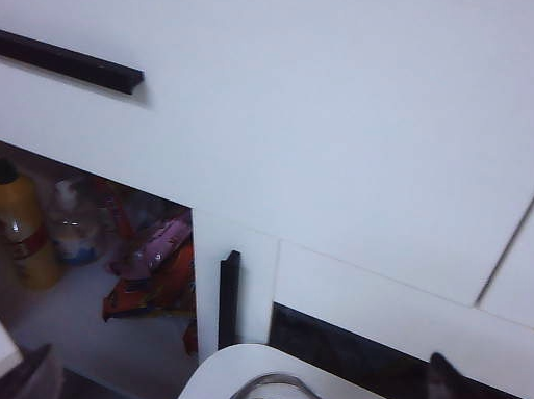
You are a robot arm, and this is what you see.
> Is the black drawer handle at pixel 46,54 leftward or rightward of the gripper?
From what I can see, left.
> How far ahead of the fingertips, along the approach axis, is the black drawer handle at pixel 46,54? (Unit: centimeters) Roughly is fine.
About 21 cm.
